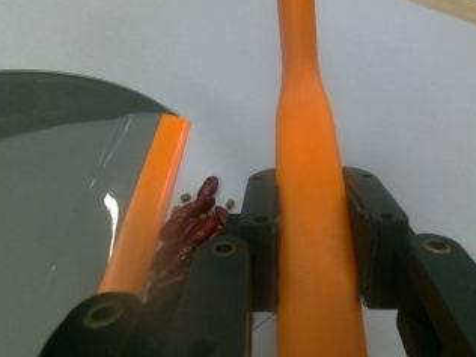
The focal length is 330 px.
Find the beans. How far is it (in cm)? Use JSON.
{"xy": [190, 225], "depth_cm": 16.0}
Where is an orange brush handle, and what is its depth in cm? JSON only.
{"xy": [309, 169], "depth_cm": 10.0}
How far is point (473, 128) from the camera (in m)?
0.211
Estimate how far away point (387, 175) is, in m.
0.187
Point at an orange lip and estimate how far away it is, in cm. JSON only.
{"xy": [145, 202], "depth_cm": 16.6}
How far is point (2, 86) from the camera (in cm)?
19.4
